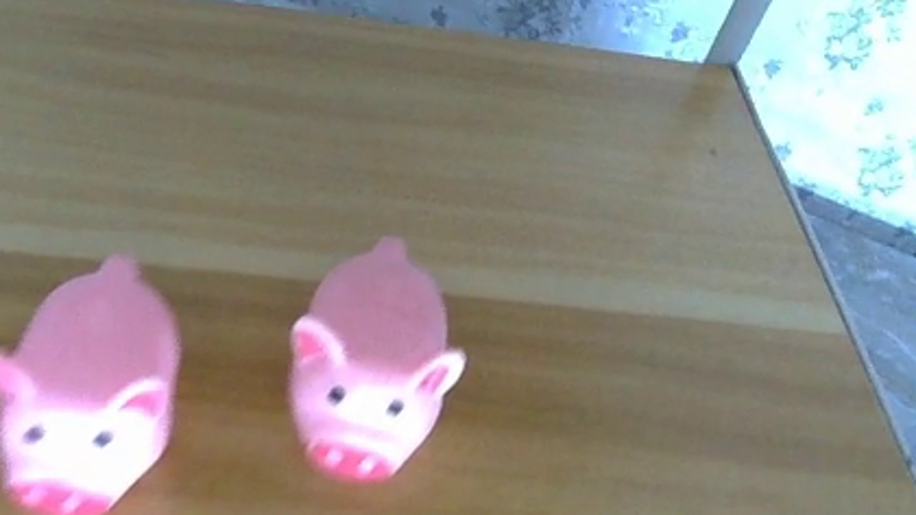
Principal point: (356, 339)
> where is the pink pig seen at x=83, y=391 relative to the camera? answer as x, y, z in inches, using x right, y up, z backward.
(-1.9, -0.4, -5.9)
